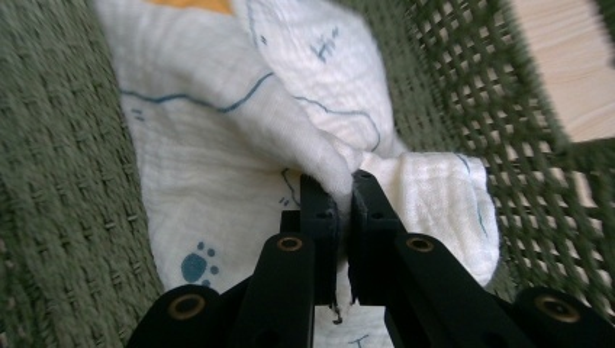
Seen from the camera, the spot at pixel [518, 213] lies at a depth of 185 mm.
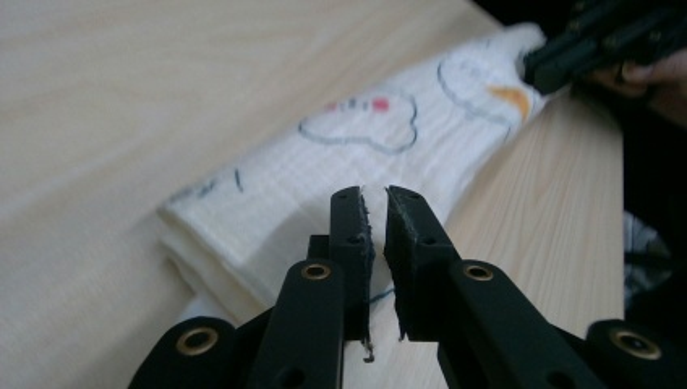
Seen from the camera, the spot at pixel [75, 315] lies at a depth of 96 mm.
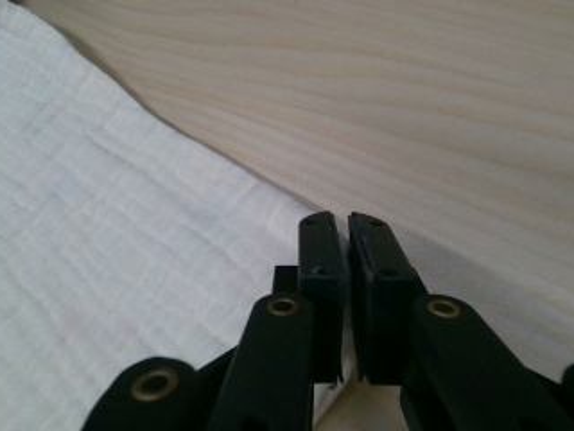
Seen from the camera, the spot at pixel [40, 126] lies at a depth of 198 mm.
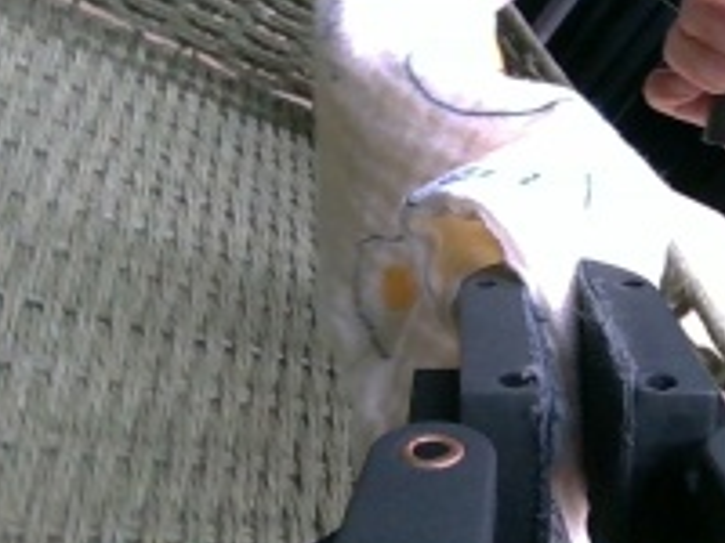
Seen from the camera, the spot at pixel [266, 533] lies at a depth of 241 mm.
